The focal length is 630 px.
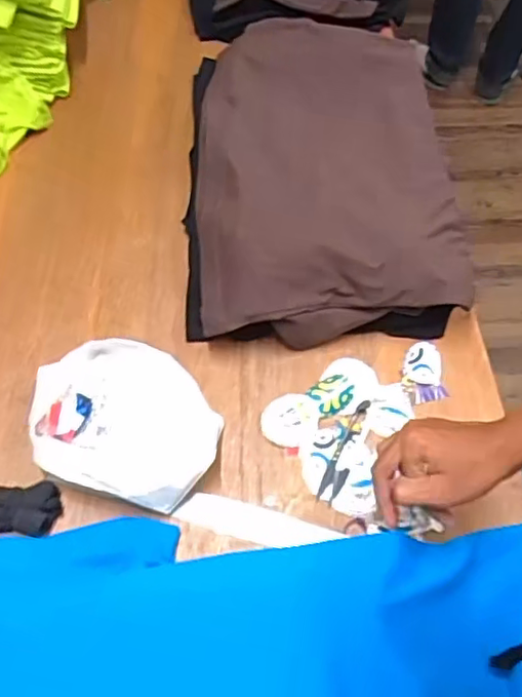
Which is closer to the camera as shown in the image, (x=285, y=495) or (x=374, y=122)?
(x=285, y=495)

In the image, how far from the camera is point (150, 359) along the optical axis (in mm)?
717

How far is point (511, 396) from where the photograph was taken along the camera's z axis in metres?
1.581

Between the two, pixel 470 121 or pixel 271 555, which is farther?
pixel 470 121

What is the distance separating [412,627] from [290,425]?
233 mm

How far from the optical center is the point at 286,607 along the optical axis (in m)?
0.593

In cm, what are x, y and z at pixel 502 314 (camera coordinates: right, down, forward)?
(67.1, -9.7, 168.7)

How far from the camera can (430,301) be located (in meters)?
0.714

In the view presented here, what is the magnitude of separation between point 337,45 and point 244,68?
0.153 metres

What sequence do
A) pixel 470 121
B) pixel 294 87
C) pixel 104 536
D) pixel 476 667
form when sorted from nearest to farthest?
pixel 476 667, pixel 104 536, pixel 294 87, pixel 470 121

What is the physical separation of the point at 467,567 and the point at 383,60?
74.2cm

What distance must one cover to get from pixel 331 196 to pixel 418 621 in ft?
1.522

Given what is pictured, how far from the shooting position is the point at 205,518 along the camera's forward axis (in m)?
0.682

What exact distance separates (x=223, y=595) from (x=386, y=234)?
0.427 m

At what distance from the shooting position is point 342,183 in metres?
0.775

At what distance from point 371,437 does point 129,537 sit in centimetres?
27.3

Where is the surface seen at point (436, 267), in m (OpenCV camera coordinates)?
(0.211, -0.098, 0.728)

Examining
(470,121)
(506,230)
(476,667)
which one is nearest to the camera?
(476,667)

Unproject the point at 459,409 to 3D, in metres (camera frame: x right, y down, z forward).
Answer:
(0.233, 0.068, 0.724)

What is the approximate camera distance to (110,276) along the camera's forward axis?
80.8 cm

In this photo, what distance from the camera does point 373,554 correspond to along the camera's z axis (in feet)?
1.969

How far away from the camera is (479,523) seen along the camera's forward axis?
0.698m

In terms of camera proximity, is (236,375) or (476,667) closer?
(476,667)
